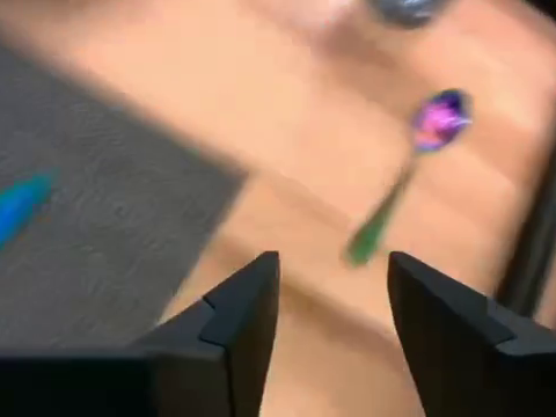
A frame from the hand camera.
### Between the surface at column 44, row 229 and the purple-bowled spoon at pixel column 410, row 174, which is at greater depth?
the purple-bowled spoon at pixel column 410, row 174

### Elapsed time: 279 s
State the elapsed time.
279 s

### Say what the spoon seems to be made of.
Shiny metal

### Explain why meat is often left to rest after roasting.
Resting helps the meat hold on to its juices when it is cut.

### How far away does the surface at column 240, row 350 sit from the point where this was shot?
6.7cm

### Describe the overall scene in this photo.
A blurry view from a gripper looks down past its two black fingers at a light wood-colored surface. A spoon with shiny, multicolored tones lies on the surface, and a dark gray area with a bright blue object is on the left. Part of a shiny metallic object shows at the top, and a dark bar runs along the right edge.

